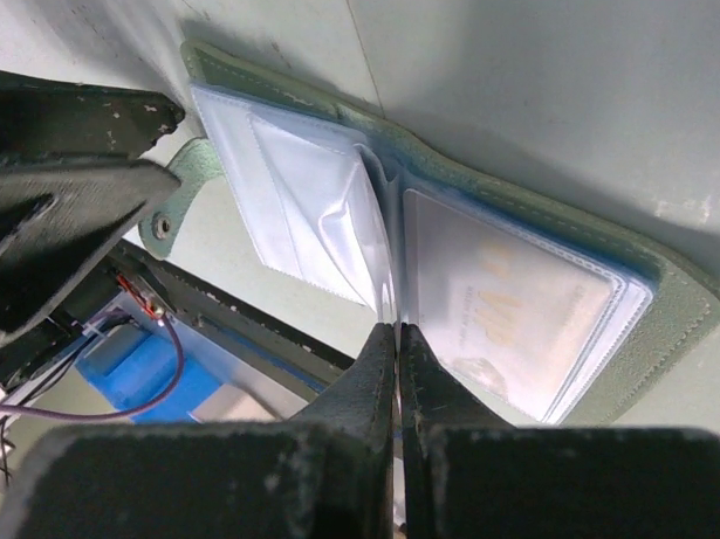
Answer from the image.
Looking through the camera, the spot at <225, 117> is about 6.2 in away.
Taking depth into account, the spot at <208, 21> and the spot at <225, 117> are 1.1 in apart.
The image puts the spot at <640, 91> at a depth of 3.1 in.
